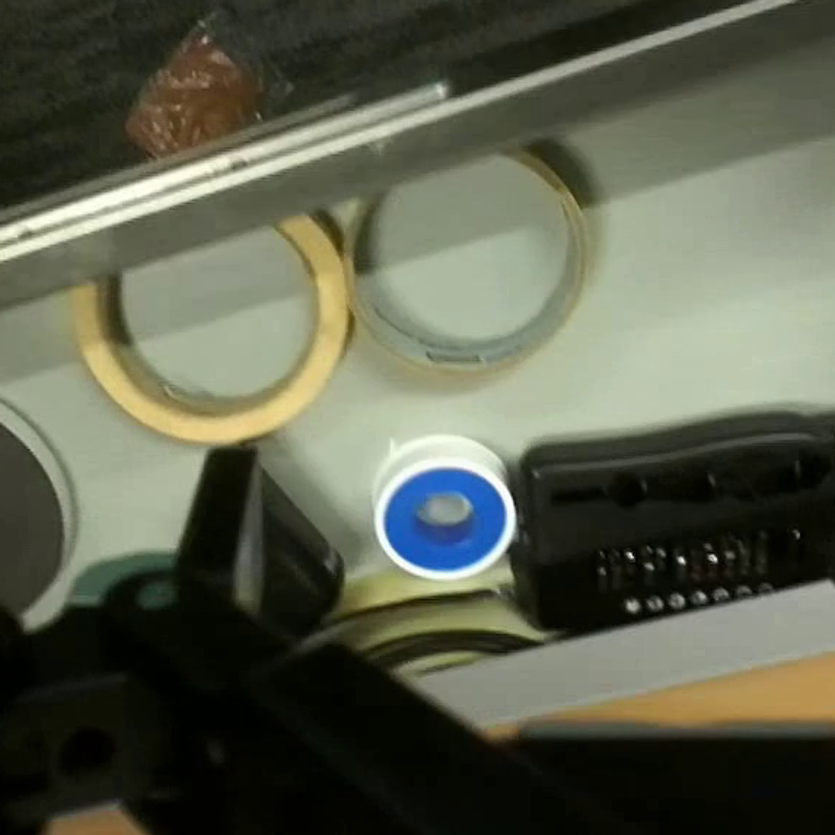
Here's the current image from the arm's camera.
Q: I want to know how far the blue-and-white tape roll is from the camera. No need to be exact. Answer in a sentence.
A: The blue-and-white tape roll sits about 16 inches away.
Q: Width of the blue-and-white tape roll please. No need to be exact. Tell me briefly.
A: Approximately 2 inches.
